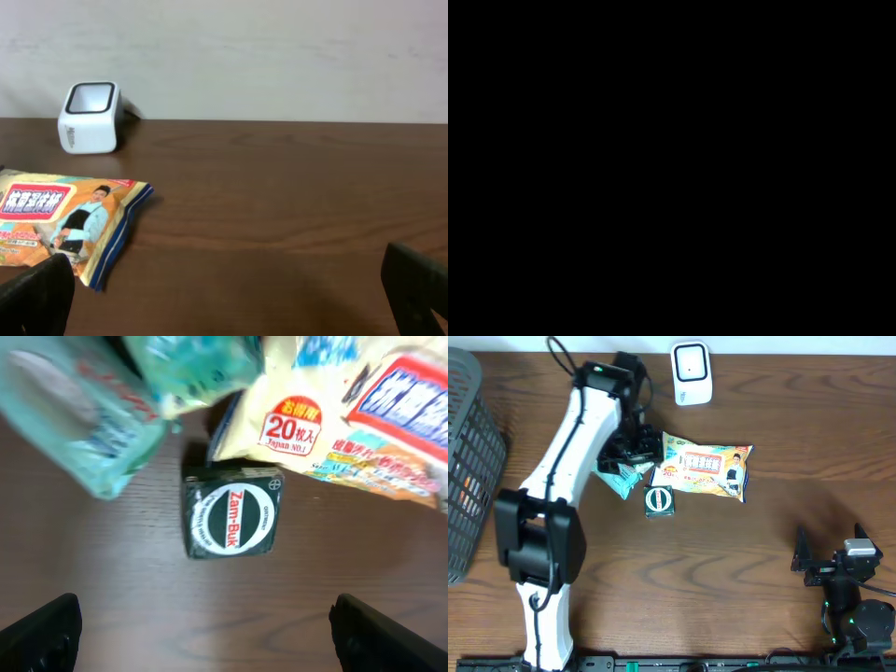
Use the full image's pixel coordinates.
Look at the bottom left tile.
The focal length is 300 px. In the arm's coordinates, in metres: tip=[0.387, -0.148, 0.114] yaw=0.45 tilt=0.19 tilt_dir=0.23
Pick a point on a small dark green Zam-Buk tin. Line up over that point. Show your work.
Small dark green Zam-Buk tin: at (231, 515)
Where the gripper would land: (168, 468)
Offset right in the picture: about 0.038 m
Offset up in the picture: about -0.025 m
Picture right, in the arm's axes = (cos(yaw), sin(yaw)) = (cos(0.45), sin(0.45)) = (0.900, 0.435)
Picture up, in the arm's axes = (-sin(yaw), cos(yaw)) = (-0.435, 0.900)
Move = offset right * picture right + offset up * picture up = 0.038 * (0.900, 0.435) + (-0.025) * (-0.435, 0.900) = (0.045, -0.006) m
Goal = tip + move = (0.387, -0.148) + (0.045, -0.006) = (0.432, -0.154) m
Length of the move = sqrt(0.045^2 + (-0.006)^2) = 0.045 m
Lined up already (within 0.02 m)? 0.045 >= 0.02, so no
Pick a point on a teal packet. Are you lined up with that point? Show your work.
Teal packet: at (80, 411)
Where the gripper would land: (168, 468)
Offset right in the picture: about -0.042 m
Offset up in the picture: about 0.045 m
Picture right, in the arm's axes = (cos(yaw), sin(yaw)) = (cos(0.45), sin(0.45)) = (0.900, 0.435)
Picture up, in the arm's axes = (-sin(yaw), cos(yaw)) = (-0.435, 0.900)
Move = offset right * picture right + offset up * picture up = -0.042 * (0.900, 0.435) + 0.045 * (-0.435, 0.900) = (-0.057, 0.022) m
Goal = tip + move = (0.387, -0.148) + (-0.057, 0.022) = (0.330, -0.126) m
Length of the move = sqrt((-0.057)^2 + 0.022^2) = 0.061 m
Lined up (within 0.02 m)? 0.061 >= 0.02, so no
